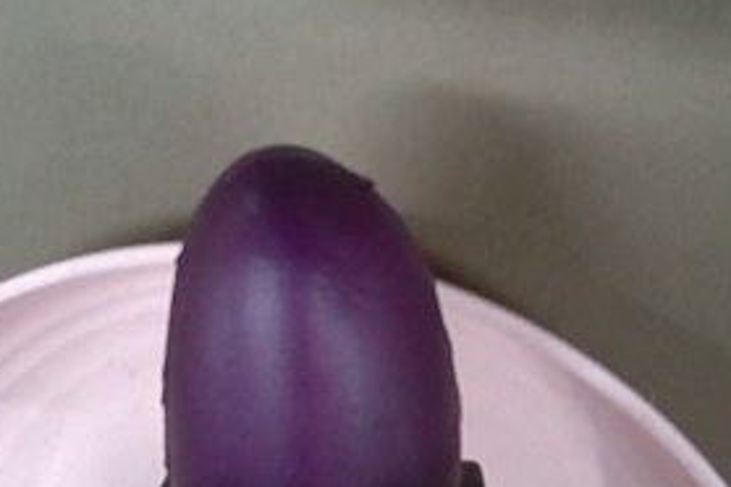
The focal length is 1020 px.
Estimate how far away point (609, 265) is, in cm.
18.3
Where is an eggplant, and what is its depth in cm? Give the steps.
Pixel: (313, 404)
Edges: (168, 468), (456, 470)
Size in the image = √((456 − 168)² + (470 − 468)²) = 288 px
Actual size ≈ 3.5 cm
Depth = focal length × actual size ÷ size in the image = 1020 × 3.5 ÷ 288 = 12.4 cm
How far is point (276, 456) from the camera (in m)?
0.12
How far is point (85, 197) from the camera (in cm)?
19.4
